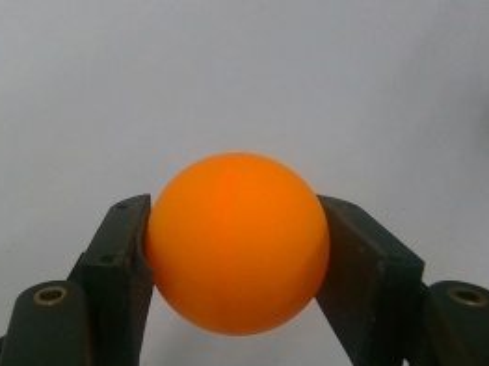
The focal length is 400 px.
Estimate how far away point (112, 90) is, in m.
0.195
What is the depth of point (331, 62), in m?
0.222
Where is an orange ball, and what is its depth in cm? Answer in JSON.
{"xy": [237, 233], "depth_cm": 8.4}
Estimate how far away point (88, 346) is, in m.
0.062
